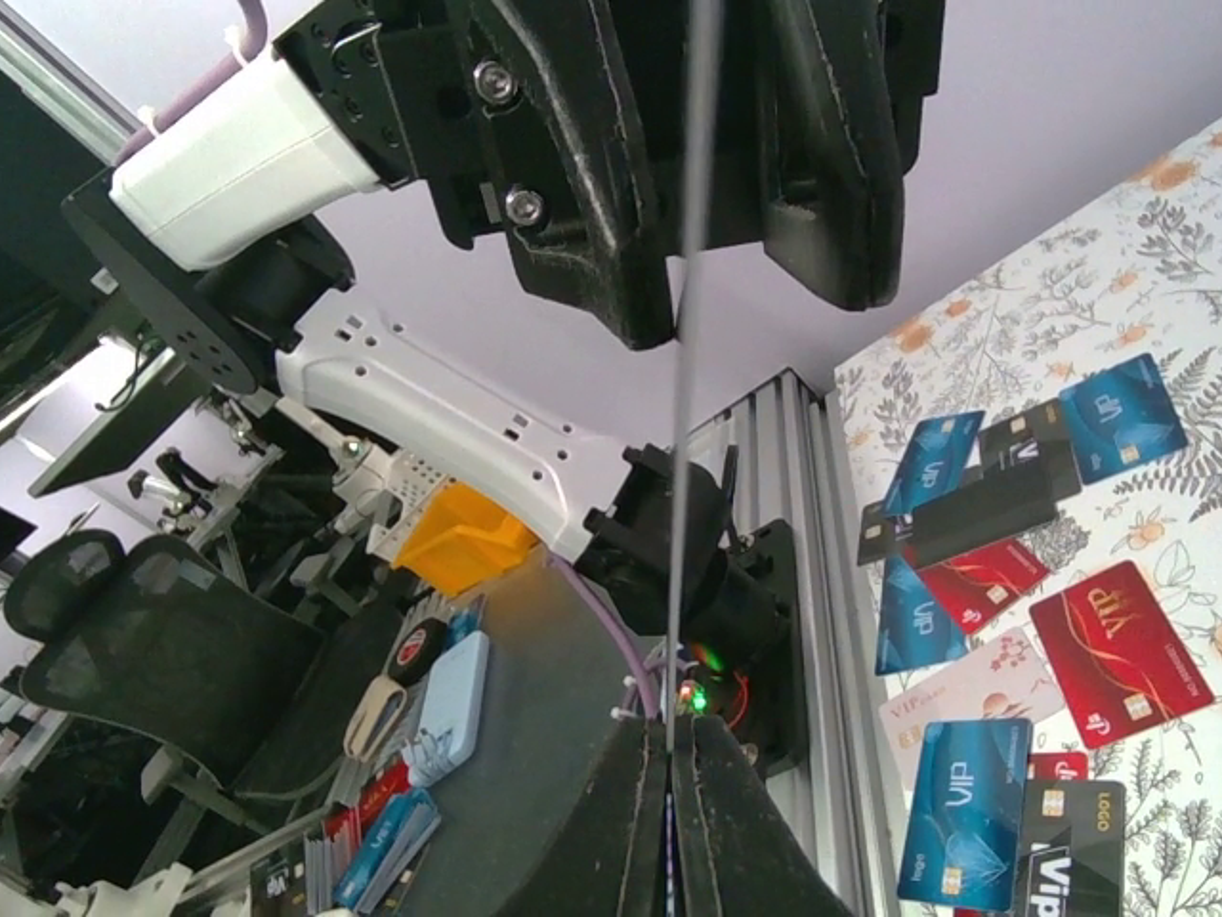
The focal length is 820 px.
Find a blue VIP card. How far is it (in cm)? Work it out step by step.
Location: (961, 851)
Edges: (913, 801), (1019, 817)
Apparent size = √((1019 − 913)² + (817 − 801)²) = 107 px
True size ≈ 4.8 cm
Distance from the camera = focal length × true size ÷ apparent size = 820 × 4.8 ÷ 107 = 36.8 cm
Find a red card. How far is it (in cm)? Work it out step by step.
Location: (1129, 679)
Edges: (1058, 683), (1173, 630)
Apparent size = √((1173 − 1058)² + (683 − 630)²) = 127 px
True size ≈ 5.3 cm
Distance from the camera = focal length × true size ÷ apparent size = 820 × 5.3 ÷ 127 = 34.2 cm
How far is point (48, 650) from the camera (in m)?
1.941
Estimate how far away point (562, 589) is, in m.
0.782
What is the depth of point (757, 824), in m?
0.065
